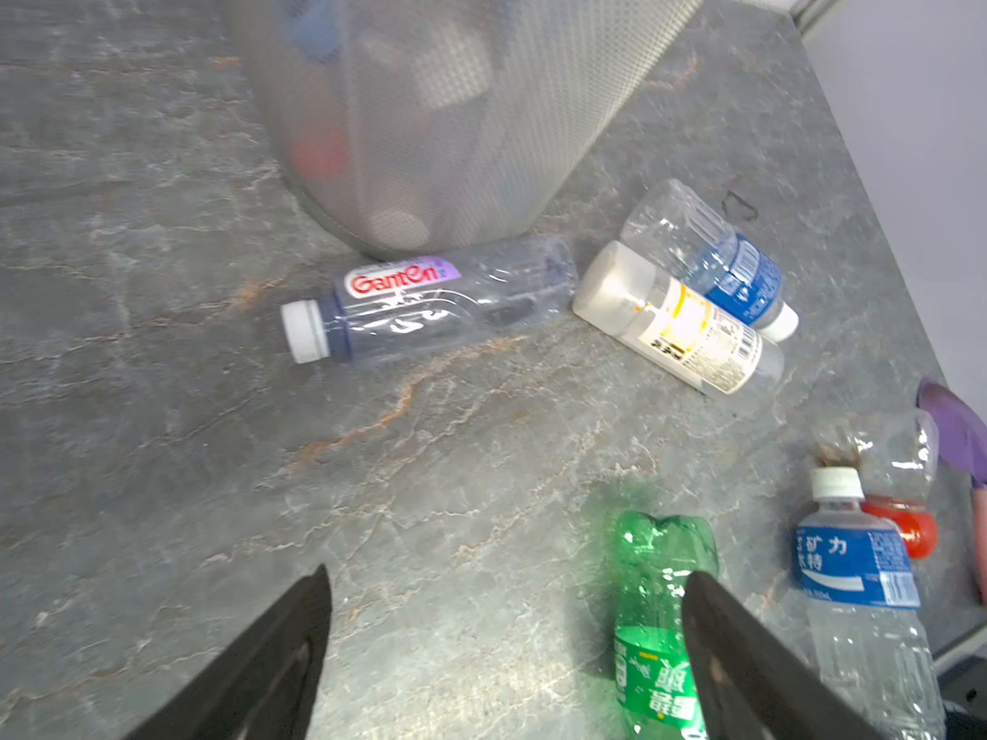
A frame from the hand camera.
(1) Would pulling the green bottle @ (663, 548) to the left bring it closer to the centre of the photo?
Solution: yes
(2) Suppose the image is cut in two down the middle and only the left piece is saved. Is the green bottle @ (663, 548) in the saved piece?
Solution: no
